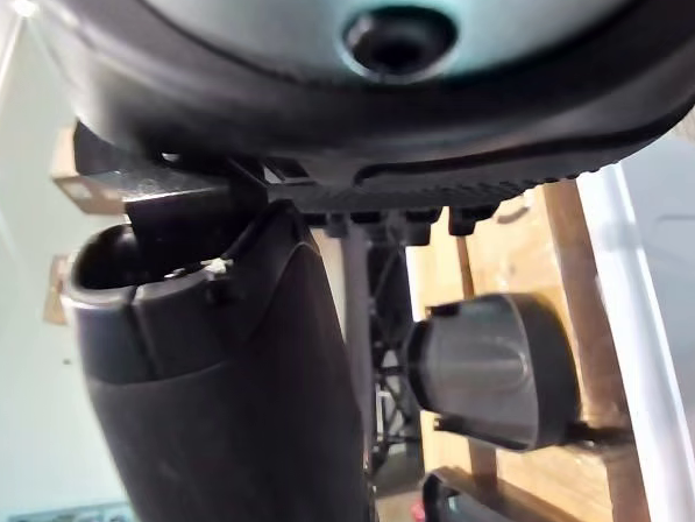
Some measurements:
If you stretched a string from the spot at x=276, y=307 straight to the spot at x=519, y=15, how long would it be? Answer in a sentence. From the spot at x=276, y=307 to the spot at x=519, y=15 it is 54 millimeters.
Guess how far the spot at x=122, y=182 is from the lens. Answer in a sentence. The spot at x=122, y=182 has a depth from the camera of 64 millimeters.
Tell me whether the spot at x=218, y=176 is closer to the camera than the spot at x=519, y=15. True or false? False.
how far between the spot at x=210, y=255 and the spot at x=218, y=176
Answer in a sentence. Going straight from the spot at x=210, y=255 to the spot at x=218, y=176 covers 15 millimeters.
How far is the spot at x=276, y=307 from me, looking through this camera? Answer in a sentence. Along the camera's viewing axis, the spot at x=276, y=307 is 62 millimeters out.
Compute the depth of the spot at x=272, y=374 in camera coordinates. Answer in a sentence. The camera is separated from the spot at x=272, y=374 by 61 millimeters.
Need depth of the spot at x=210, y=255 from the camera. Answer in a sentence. Along the camera's viewing axis, the spot at x=210, y=255 is 66 millimeters out.
